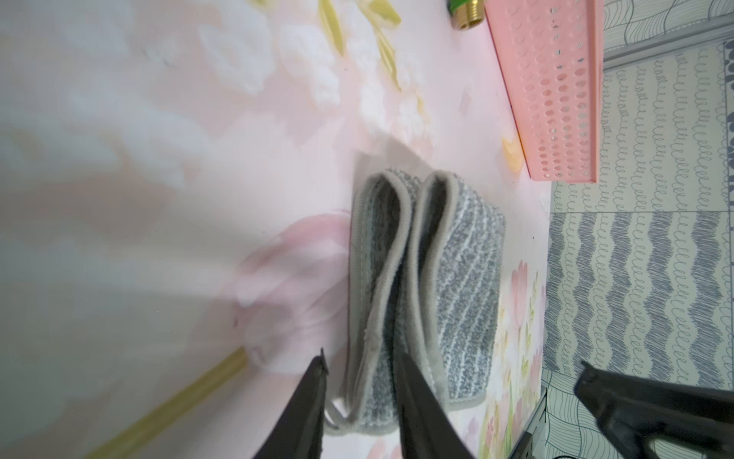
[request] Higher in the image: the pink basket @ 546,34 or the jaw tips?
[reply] the pink basket @ 546,34
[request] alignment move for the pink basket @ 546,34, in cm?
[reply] 17.9 to the right and 12.9 up
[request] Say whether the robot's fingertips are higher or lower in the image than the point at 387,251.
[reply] lower
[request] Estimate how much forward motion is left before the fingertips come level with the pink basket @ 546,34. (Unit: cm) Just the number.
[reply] 23.9
